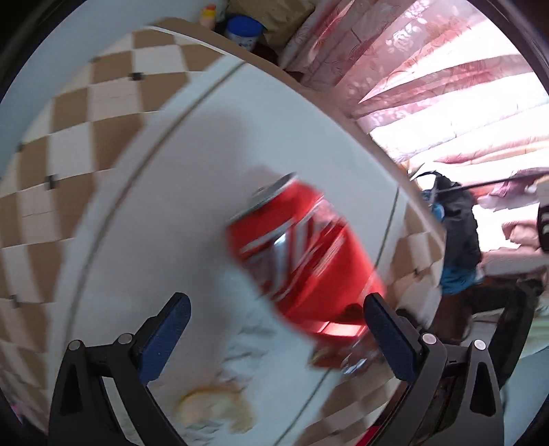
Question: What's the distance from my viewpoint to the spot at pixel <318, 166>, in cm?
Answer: 18.1 cm.

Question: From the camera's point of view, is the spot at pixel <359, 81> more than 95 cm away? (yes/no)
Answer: No.

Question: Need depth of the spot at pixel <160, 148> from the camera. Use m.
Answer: 0.131 m.

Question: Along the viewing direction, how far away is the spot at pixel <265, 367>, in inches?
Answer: 5.8 in.

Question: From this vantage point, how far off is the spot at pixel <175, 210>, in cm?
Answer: 13.4 cm.

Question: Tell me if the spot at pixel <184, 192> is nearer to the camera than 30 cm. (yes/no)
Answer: Yes.

